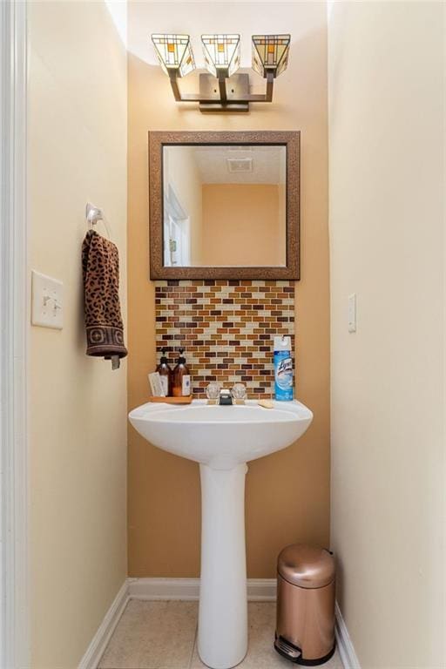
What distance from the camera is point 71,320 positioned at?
3.50ft

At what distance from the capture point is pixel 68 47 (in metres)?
1.06

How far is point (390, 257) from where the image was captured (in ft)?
2.97

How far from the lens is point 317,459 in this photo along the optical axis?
1.53 metres

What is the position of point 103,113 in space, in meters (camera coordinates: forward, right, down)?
(1.33, -0.41, -0.76)

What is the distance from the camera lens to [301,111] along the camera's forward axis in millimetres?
1562

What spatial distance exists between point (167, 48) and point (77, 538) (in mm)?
1669

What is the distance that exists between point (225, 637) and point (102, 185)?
1513 millimetres

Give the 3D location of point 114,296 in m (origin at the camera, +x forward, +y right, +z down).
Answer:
(1.17, -0.33, -0.11)

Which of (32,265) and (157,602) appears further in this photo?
(157,602)

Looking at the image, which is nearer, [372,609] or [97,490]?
[372,609]

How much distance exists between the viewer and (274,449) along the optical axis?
1159mm

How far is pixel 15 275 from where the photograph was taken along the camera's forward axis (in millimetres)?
796

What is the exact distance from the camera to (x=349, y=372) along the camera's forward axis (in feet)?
4.16

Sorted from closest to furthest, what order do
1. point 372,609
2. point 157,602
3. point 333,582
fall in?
1. point 372,609
2. point 333,582
3. point 157,602

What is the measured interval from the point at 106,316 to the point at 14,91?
563 millimetres

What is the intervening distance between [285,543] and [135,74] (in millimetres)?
1983

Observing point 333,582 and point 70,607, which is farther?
point 333,582

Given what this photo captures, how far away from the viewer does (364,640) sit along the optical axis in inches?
42.0

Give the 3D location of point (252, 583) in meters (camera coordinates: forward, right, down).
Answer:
(1.53, 0.12, 0.98)

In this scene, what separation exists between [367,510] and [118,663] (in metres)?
0.93

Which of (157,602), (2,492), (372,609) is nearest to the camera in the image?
(2,492)

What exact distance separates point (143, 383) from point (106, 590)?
721 mm
